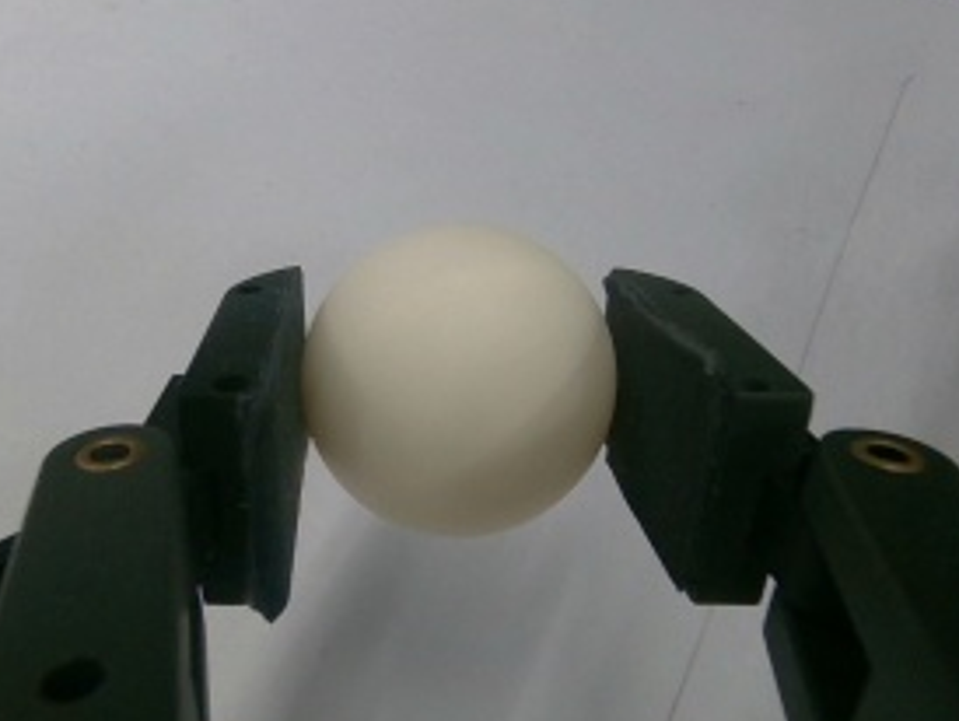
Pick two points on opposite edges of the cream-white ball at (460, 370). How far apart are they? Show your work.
True span ≈ 4.4 cm
Opposite edges: (460, 225), (460, 533)
Span in pixels = 533 - 225 = 308 px
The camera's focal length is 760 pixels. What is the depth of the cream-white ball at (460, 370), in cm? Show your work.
Depth = focal length · true span / span in pixels = 760 · 4.4 / 308 = 10.9 cm
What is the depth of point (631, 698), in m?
0.146
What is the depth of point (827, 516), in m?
0.072
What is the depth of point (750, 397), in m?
0.079
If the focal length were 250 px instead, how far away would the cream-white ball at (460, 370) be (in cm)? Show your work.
Depth = focal length · true span / span in pixels = 250 · 4.4 / 308 = 3.6 cm
